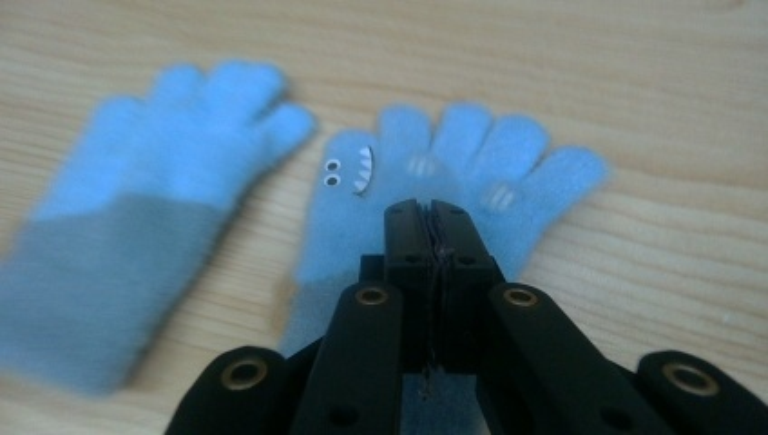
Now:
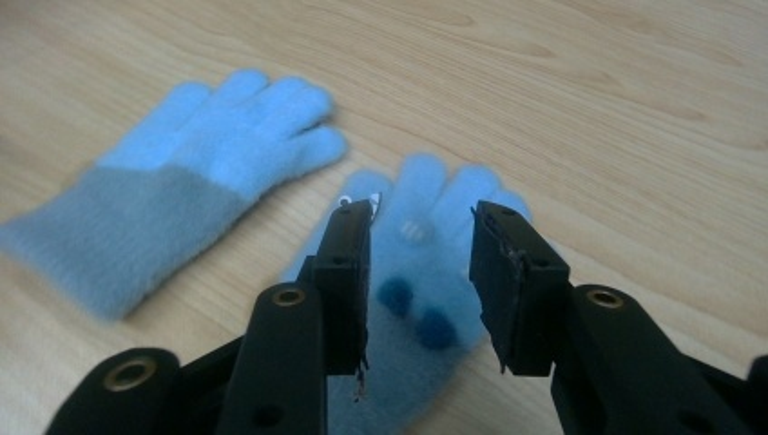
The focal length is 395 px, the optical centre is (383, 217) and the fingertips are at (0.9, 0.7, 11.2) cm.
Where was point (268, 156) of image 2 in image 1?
[232, 154]
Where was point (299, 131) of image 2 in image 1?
[257, 117]
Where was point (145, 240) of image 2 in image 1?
[118, 289]
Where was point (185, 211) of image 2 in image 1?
[155, 242]
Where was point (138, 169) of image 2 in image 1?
[83, 212]
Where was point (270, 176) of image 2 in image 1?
[242, 175]
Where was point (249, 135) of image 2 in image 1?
[201, 136]
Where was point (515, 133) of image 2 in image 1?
[487, 56]
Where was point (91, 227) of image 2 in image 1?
[45, 294]
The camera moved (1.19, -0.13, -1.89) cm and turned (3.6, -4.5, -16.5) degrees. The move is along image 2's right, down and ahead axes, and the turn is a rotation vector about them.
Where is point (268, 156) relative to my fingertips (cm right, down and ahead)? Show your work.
In image 1: (232, 154)
Lens distortion: small
Corrected for the turn = (232, 154) rotated by (-3.6, 4.5, 16.5) degrees = (287, 146)
Disparity in x = 287 - 268 = 19 px
Pixels from centre = 287 - 383 = -96 px
Depth = (focal length * move right - pixels from centre * move ahead) / disparity = (395 * 1.19 - (-96) * (-1.89)) / 19 = (470.05 - 181.44) / 19 = 288.61 / 19 = 15.2 cm
Right of the camera = (x - centre x) * depth / focal length = (268 - 383) * 15.2 / 395 = -4.4 cm
Down from the camera = (y - centre y) * depth / focal length = (156 - 217) * 15.2 / 395 = -2.3 cm
From the fingertips = (right, down, depth) - fingertips = (-4.4, -2.3, 15.2) - (0.9, 0.7, 11.2) = (-5.3, -3.0, 4.0) cm
Would the fingertips close on that exact spot? no
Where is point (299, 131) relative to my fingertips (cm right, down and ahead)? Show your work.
In image 1: (257, 117)
Lens distortion: small
Corrected for the turn = (257, 117) rotated by (-3.6, 4.5, 16.5) degrees = (320, 118)
Disparity in x = 320 - 299 = 21 px
Pixels from centre = 320 - 383 = -63 px
Depth = (focal length * move right - pixels from centre * move ahead) / disparity = (395 * 1.19 - (-63) * (-1.89)) / 21 = (470.05 - 119.07) / 21 = 350.98 / 21 = 16.7 cm
Right of the camera = (x - centre x) * depth / focal length = (299 - 383) * 16.7 / 395 = -3.6 cm
Down from the camera = (y - centre y) * depth / focal length = (131 - 217) * 16.7 / 395 = -3.6 cm
From the fingertips = (right, down, depth) - fingertips = (-3.6, -3.6, 16.7) - (0.9, 0.7, 11.2) = (-4.5, -4.3, 5.5) cm
Would the fingertips close on that exact spot? no
